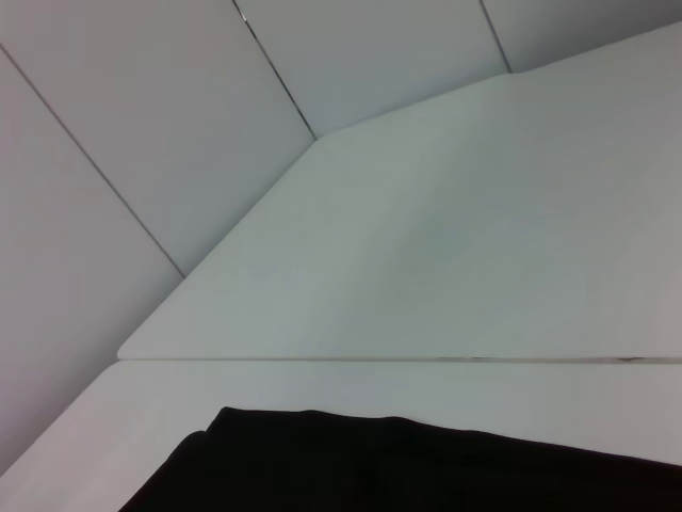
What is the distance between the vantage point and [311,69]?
115.6 centimetres

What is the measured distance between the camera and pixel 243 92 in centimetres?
115.4

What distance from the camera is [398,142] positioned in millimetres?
993

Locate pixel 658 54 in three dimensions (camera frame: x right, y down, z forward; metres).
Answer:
(0.362, -0.238, 0.761)

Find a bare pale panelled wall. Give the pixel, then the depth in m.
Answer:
(160, 129), 1.037 m

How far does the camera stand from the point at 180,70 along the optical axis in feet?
3.501

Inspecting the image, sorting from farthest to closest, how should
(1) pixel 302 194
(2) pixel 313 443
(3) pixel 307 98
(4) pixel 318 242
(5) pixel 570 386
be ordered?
(3) pixel 307 98 > (1) pixel 302 194 > (4) pixel 318 242 > (2) pixel 313 443 > (5) pixel 570 386

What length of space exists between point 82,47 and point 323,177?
40.2 centimetres

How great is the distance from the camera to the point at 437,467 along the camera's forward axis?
0.425m

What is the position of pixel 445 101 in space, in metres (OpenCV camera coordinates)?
(0.156, -0.248, 1.022)

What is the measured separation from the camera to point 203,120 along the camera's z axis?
109.5 cm

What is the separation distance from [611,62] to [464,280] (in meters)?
0.409

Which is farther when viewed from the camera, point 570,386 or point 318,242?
point 318,242

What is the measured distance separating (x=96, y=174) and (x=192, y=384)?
0.414m

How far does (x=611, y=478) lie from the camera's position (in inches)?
13.91

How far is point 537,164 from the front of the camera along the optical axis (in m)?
0.702

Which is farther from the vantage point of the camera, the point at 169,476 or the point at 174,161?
the point at 174,161

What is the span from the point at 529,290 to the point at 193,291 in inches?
22.17
